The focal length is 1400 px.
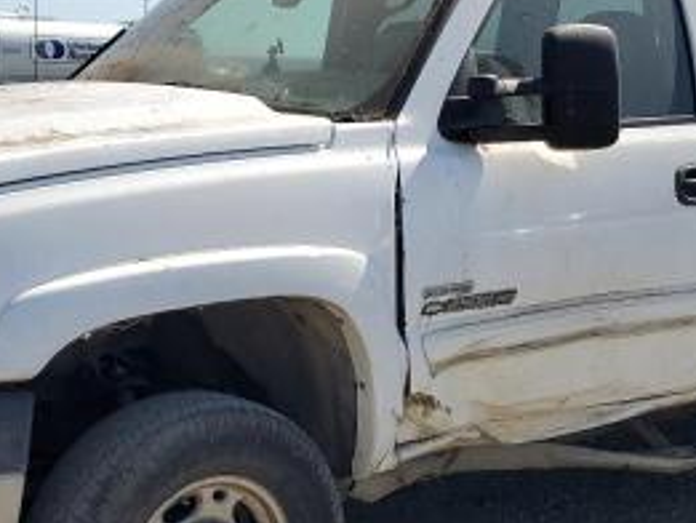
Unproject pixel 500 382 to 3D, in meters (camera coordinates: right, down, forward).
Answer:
(0.42, 0.34, 3.83)

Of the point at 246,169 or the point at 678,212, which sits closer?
the point at 246,169

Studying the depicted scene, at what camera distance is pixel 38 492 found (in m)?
3.21

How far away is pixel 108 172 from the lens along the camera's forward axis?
3162 millimetres

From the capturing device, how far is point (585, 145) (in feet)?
12.2

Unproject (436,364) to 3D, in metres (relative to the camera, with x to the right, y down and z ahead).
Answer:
(0.23, 0.27, 3.67)

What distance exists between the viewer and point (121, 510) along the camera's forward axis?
3.07m

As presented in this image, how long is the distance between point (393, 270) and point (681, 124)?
126cm

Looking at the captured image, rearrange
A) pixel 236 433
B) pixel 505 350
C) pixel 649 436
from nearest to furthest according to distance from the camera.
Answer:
pixel 236 433 → pixel 505 350 → pixel 649 436

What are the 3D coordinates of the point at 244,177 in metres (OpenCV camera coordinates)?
(-0.25, -0.20, 3.33)

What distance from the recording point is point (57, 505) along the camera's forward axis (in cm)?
307

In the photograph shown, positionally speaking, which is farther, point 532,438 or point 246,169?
point 532,438

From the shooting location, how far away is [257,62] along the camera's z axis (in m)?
4.16

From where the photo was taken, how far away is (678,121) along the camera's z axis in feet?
14.1

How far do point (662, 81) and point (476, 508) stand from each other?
5.54 ft

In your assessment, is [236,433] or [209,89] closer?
[236,433]

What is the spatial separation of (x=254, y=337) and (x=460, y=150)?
2.45 feet

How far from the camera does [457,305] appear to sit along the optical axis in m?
3.68

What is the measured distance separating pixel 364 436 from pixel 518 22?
4.37ft

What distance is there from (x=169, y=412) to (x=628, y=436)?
2.83 m

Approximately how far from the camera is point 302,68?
4.04 m

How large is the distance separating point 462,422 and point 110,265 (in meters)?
1.19

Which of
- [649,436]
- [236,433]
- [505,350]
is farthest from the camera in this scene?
[649,436]
